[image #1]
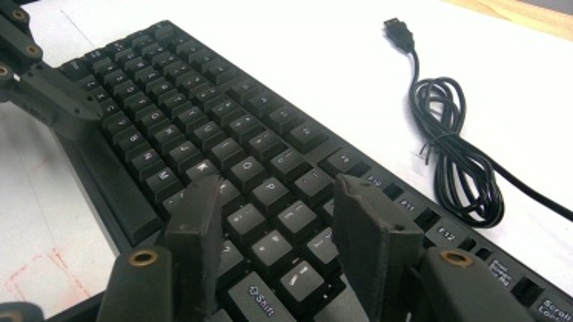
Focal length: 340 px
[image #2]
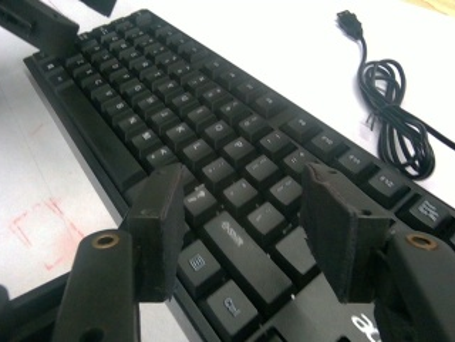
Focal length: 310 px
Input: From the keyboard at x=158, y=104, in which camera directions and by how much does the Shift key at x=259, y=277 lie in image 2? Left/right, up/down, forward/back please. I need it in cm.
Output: 5.7 centimeters right, 8.9 centimeters down, 7.7 centimeters back.
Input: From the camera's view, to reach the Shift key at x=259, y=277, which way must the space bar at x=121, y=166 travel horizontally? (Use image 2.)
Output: Right.
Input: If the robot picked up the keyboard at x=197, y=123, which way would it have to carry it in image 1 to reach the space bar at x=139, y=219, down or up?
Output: Down.
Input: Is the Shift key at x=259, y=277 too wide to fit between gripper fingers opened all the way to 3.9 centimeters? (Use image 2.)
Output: No.
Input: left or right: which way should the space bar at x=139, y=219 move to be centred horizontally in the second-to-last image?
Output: Right.
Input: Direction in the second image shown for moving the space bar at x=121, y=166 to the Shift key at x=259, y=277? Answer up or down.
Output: Down.
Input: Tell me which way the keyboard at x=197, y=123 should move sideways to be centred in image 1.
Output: Right.
